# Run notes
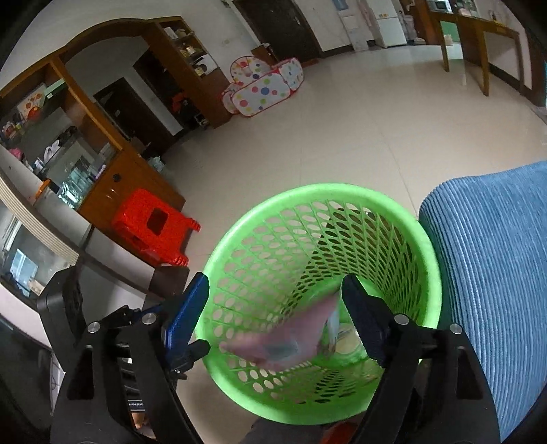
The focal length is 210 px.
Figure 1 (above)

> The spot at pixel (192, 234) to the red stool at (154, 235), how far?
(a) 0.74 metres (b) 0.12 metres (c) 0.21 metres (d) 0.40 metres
d
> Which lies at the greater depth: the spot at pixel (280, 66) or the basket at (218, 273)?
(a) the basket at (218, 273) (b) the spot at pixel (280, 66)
b
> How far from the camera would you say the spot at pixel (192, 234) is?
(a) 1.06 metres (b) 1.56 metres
b
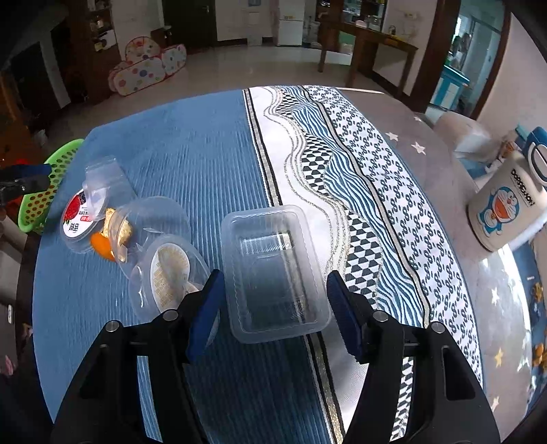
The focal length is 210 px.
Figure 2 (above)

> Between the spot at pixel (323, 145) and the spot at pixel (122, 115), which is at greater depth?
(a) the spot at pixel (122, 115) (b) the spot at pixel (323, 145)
a
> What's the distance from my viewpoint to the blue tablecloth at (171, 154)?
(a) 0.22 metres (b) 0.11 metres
a
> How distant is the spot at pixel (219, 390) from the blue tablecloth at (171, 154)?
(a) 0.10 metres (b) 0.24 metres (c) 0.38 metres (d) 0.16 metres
b
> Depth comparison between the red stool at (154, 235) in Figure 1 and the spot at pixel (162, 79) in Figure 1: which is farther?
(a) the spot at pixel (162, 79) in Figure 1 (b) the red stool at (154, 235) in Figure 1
a
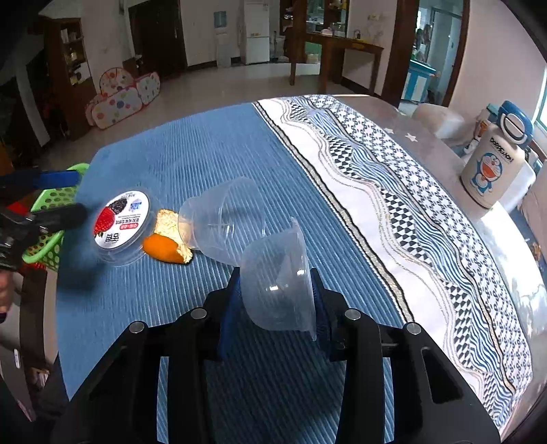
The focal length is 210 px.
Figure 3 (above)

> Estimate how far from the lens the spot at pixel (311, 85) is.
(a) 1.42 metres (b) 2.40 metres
b
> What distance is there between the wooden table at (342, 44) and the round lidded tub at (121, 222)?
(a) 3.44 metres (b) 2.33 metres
b
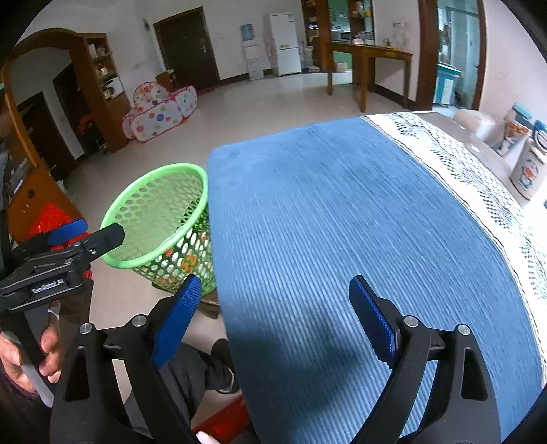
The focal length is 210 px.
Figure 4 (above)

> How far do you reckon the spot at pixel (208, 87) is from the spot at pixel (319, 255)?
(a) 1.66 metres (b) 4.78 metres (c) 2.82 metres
b
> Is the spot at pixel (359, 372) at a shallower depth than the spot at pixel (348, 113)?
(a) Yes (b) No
a
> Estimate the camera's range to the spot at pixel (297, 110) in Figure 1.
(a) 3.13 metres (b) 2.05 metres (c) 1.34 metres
b
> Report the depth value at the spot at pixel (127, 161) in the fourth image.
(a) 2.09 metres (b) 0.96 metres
a
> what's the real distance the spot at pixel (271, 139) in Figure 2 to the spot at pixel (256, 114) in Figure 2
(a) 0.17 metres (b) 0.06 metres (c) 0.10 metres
b
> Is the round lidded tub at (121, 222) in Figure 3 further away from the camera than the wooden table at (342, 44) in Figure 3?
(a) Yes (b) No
b
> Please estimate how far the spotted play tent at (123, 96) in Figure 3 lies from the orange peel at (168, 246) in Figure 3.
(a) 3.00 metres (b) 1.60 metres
a
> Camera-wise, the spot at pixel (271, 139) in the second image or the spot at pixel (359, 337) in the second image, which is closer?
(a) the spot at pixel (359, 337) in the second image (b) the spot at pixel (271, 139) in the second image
a
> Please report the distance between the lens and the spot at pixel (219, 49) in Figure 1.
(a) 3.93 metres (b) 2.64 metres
b
